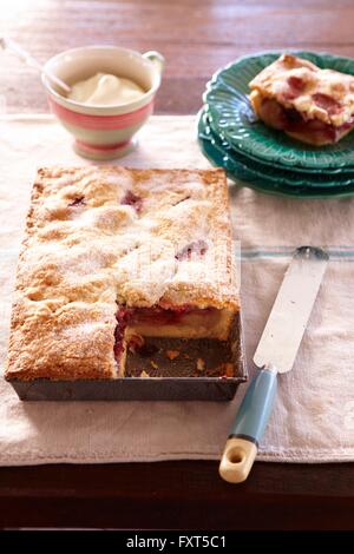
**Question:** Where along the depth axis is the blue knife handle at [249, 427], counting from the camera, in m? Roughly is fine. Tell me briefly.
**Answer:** I'd estimate 0.71m.

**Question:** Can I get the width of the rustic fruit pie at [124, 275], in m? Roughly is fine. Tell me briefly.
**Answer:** Looks like 0.22m.

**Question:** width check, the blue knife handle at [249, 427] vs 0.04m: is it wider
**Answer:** No.

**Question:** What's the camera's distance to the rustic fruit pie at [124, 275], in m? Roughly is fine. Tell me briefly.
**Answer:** Approximately 0.80m.

